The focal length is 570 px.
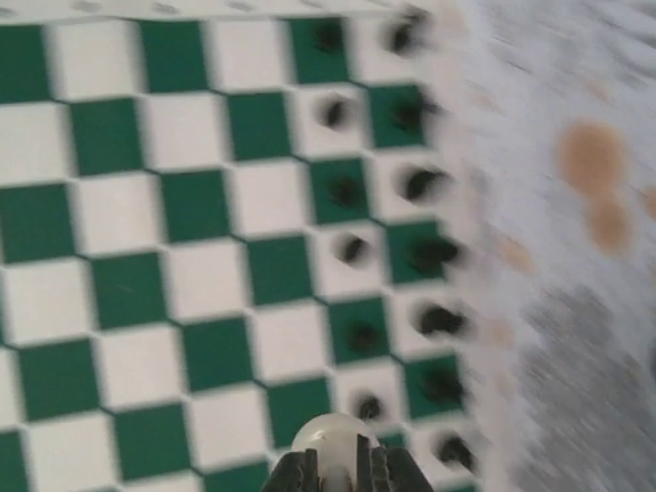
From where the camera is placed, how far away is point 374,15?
1.029 ft

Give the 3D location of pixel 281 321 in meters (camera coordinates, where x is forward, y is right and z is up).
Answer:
(0.291, -0.024, -0.039)

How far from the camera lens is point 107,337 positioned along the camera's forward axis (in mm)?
272

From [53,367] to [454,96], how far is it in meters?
0.25

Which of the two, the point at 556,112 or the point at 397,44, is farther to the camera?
the point at 556,112

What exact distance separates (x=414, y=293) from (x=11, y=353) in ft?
0.66

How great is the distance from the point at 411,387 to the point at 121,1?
0.24 m

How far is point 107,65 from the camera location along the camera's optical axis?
0.919 feet

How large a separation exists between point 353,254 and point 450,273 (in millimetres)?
57

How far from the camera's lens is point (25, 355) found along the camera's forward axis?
263 millimetres

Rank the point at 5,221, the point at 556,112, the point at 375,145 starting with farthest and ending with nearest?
the point at 556,112
the point at 375,145
the point at 5,221

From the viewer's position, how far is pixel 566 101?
339 mm

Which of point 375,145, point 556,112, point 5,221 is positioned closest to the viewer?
point 5,221

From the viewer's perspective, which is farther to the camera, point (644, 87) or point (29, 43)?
point (644, 87)

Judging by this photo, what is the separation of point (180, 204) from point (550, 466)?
9.97 inches

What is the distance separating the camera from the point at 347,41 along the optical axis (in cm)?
30.9

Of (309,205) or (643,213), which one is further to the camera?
(643,213)

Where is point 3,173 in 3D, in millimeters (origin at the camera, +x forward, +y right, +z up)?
(266, -150, 33)

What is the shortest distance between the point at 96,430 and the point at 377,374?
14.2 centimetres

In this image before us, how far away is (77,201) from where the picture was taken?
273 mm

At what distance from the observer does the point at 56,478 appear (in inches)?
10.33

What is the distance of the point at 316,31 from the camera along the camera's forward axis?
30.5 centimetres

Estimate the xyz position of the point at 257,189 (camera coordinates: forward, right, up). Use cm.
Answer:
(29.3, -3.6, 2.8)
